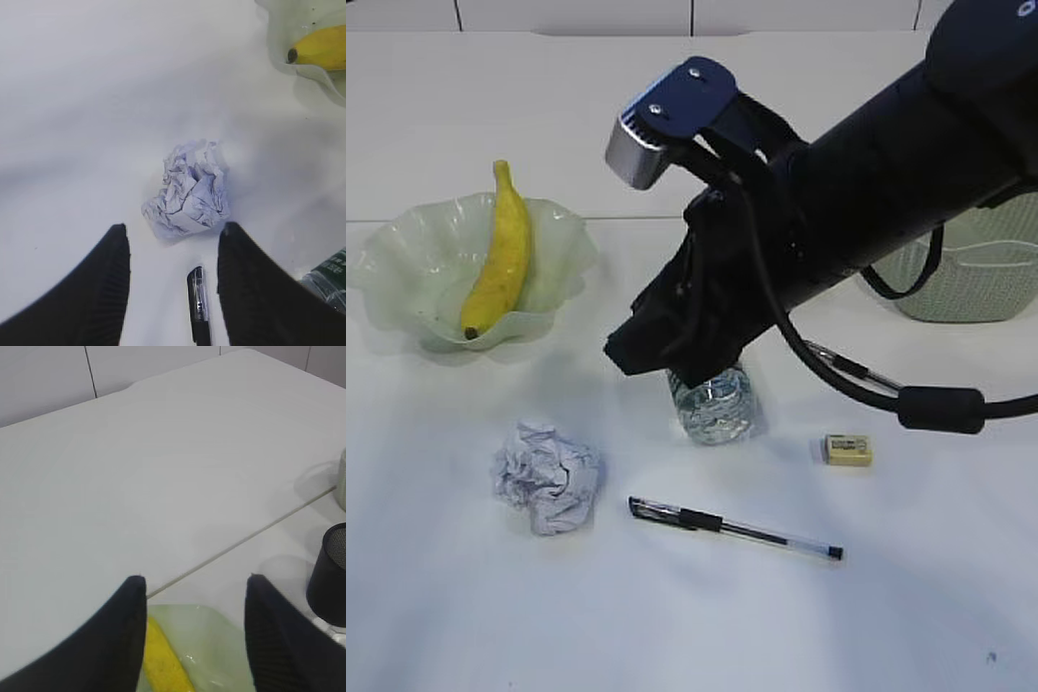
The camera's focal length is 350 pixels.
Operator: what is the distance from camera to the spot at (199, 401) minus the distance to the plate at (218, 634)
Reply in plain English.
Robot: From the camera, the spot at (199, 401) is more distant than the plate at (218, 634) by 464mm.
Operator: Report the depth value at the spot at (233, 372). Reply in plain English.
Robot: The spot at (233, 372) has a depth from the camera of 968mm.
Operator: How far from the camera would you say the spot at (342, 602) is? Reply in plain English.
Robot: The distance between the camera and the spot at (342, 602) comes out to 402mm.
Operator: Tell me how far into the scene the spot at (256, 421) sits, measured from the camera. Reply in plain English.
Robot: The z-distance from the camera to the spot at (256, 421) is 781mm.
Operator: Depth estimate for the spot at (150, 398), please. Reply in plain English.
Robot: The distance between the lens and the spot at (150, 398) is 889mm.
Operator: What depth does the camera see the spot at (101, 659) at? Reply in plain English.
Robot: By my estimate, the spot at (101, 659) is 74mm from the camera.
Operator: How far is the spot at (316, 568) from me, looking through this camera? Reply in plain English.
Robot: The z-distance from the camera to the spot at (316, 568) is 423mm.
